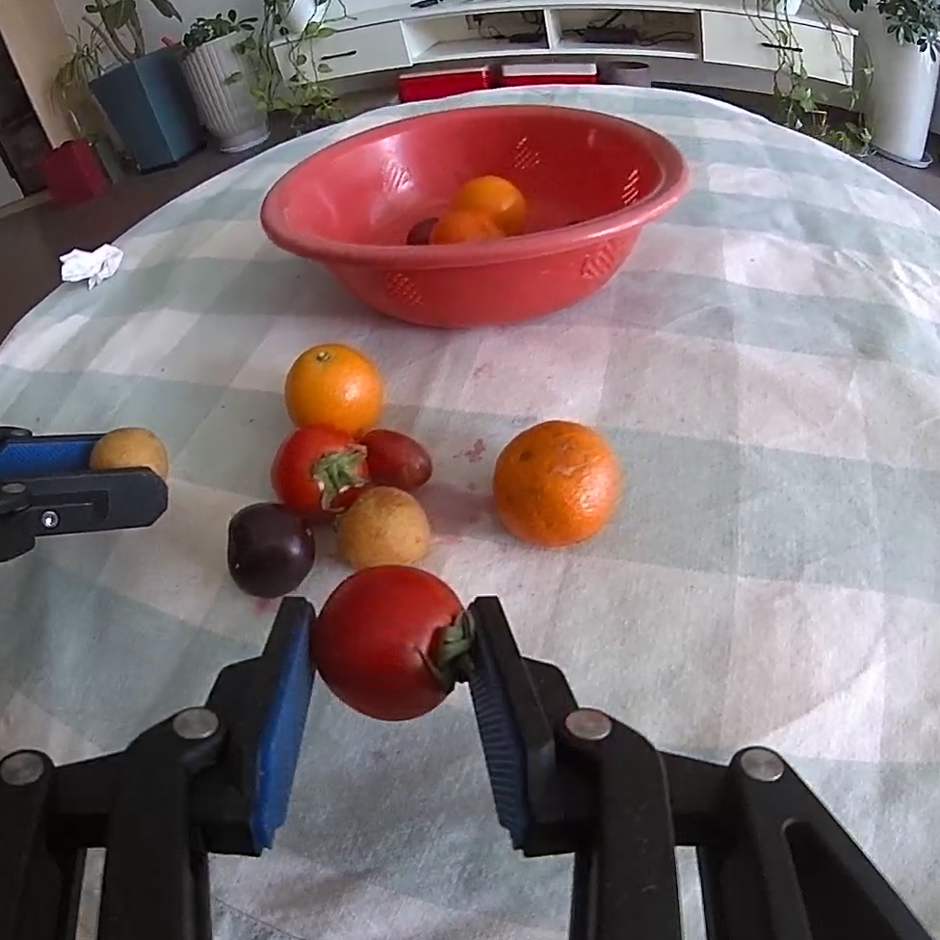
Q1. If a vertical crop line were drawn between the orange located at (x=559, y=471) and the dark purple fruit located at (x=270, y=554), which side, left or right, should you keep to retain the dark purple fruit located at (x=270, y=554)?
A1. Left

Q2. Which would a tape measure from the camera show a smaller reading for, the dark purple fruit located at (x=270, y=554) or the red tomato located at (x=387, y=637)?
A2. The red tomato

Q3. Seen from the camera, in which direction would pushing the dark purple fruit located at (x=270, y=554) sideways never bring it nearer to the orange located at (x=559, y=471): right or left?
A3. Left

